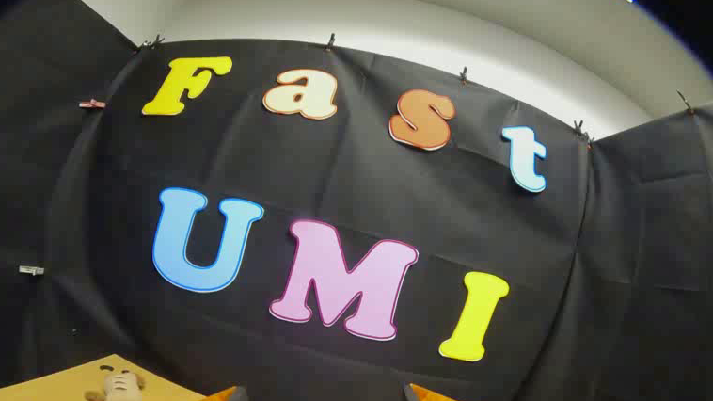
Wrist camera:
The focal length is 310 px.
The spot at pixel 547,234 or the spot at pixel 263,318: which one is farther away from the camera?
spot at pixel 547,234
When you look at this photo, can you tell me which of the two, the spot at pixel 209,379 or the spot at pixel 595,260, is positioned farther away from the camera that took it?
spot at pixel 595,260
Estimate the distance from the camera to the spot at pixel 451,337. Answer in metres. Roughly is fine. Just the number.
0.81
